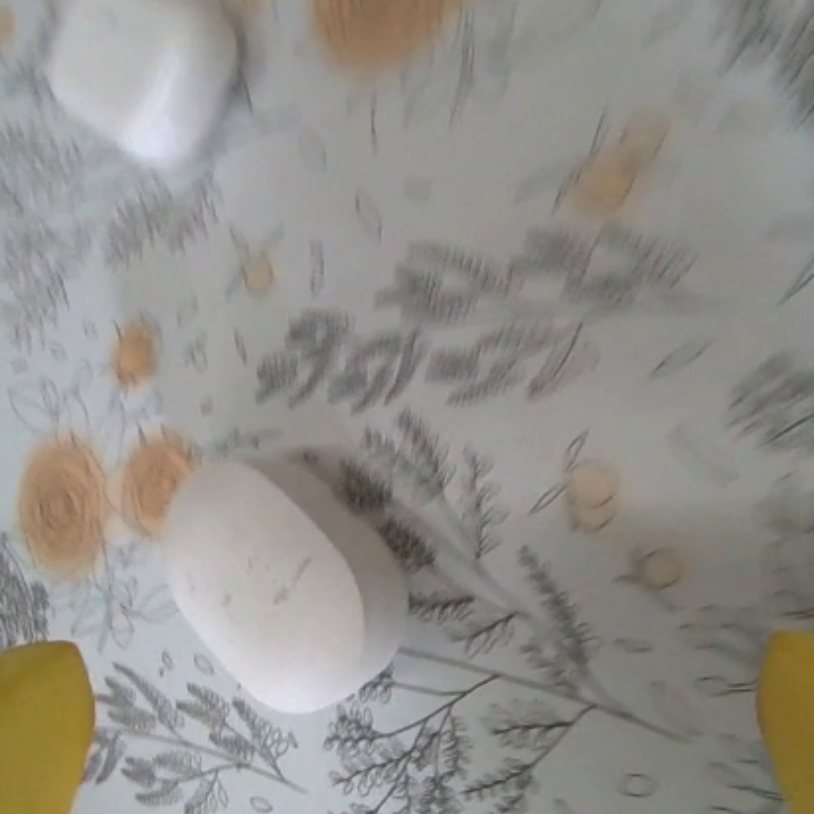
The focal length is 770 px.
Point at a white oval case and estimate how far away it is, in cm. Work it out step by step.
Location: (291, 585)
Endpoints: (186, 477), (372, 678)
Size in pixels = √((372 - 186)² + (678 - 477)²) = 274 px
True size ≈ 6.0 cm
Depth = focal length × true size / size in pixels = 770 × 6.0 / 274 = 16.9 cm
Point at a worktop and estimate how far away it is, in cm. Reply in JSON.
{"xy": [569, 305], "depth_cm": 15.7}
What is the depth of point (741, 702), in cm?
13.8
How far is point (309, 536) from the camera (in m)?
0.156
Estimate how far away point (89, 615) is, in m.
0.222
